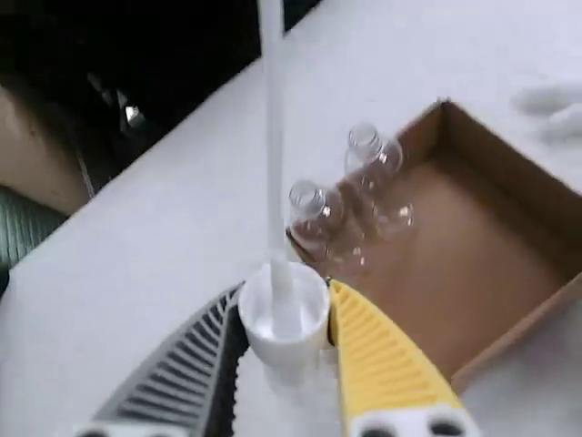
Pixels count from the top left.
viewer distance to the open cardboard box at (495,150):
28.6 centimeters.
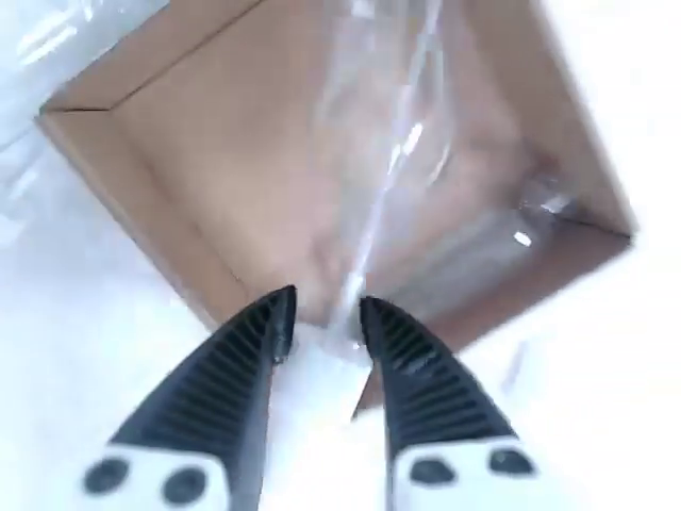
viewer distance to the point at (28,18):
18.1 centimeters.
